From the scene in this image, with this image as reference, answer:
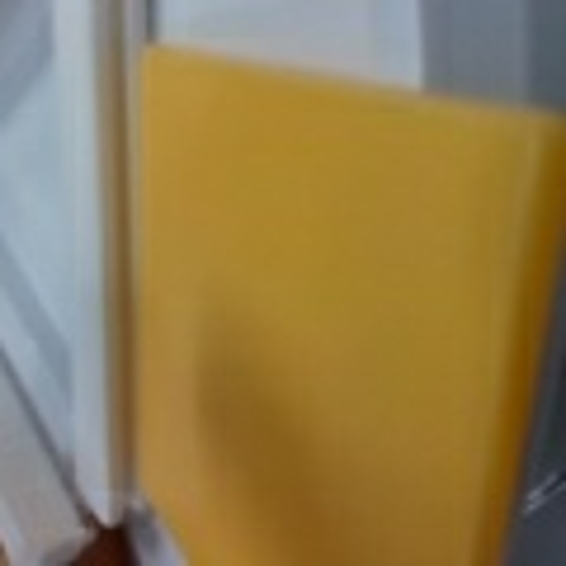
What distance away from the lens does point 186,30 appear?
0.082 meters

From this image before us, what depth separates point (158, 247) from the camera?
88mm

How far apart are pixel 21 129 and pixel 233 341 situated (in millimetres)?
74

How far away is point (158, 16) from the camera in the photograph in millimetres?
85

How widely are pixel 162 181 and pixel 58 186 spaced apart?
4.2cm

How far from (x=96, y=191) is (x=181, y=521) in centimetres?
4.3

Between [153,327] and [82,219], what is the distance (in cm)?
1.7

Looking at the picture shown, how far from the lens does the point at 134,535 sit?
12.0cm

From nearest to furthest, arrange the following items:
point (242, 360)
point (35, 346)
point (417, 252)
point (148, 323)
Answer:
point (417, 252) → point (242, 360) → point (148, 323) → point (35, 346)

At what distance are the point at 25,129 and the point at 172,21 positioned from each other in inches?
2.02

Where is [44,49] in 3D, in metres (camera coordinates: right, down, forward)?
(-0.040, -0.039, 0.111)

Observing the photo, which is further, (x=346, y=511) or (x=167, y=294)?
(x=167, y=294)

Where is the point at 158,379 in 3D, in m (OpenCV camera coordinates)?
(-0.019, 0.010, 0.093)

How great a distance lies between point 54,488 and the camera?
0.111 meters

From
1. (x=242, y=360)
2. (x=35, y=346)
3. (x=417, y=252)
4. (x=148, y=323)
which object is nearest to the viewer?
(x=417, y=252)

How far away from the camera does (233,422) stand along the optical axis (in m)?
0.075

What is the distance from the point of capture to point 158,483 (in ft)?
0.324

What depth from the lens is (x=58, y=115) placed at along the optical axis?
11.4 centimetres

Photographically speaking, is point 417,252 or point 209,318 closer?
point 417,252

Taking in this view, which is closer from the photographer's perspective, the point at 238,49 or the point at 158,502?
the point at 238,49

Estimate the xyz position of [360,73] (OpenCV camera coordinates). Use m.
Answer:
(0.004, -0.019, 0.057)

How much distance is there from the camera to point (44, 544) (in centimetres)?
10.6

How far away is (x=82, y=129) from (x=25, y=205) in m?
0.045
